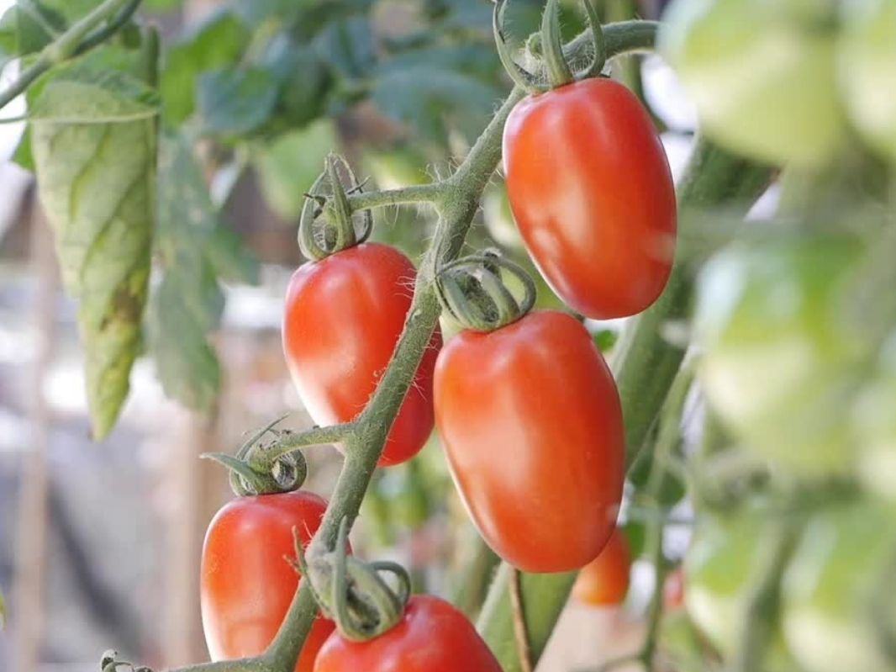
Is it the case that the surface at x=808, y=320 lies farther from the camera than the red tomato near x=533, y=438? Yes or no?
no
how far is the red tomato near x=533, y=438 from the surface at x=215, y=576 in real life
Report lengths in inches. Number only.
2.7
Is the gap between the camera and the surface at x=339, y=299 smaller than 9 inches? Yes or no?
no
depth from camera for the surface at x=272, y=559
Report lengths in inches. Number only.
14.6
20 inches — is the surface at x=215, y=576 closer than that to the camera? Yes or no?
yes
